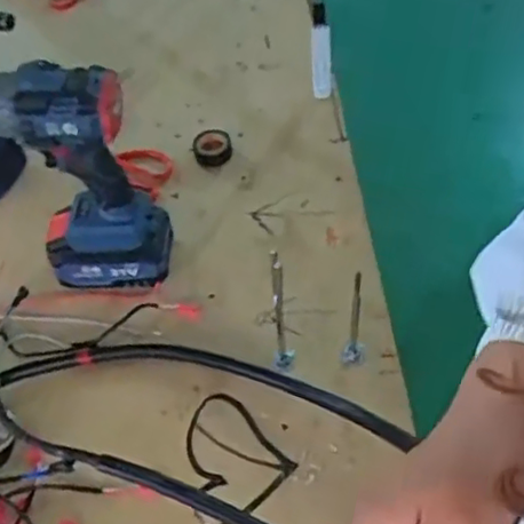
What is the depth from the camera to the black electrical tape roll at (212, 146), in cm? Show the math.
Edge pixels: (191, 149), (233, 149)
Actual size across the view ≈ 5.1 cm
Size in the image = 233 − 191 = 42 px
Focal length ≈ 710 px
Distance from the camera = focal length × actual size / size in the image = 710 × 5.1 / 42 = 86.2 cm
